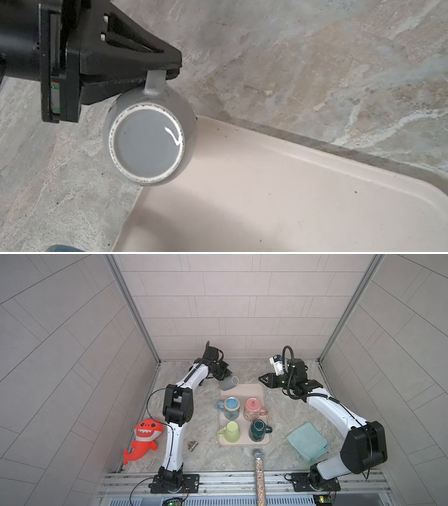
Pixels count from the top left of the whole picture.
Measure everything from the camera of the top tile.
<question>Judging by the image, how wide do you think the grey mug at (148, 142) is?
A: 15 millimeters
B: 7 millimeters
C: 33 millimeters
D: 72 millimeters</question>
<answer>D</answer>
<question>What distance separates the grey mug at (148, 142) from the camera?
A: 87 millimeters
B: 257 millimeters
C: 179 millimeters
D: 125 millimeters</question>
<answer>B</answer>
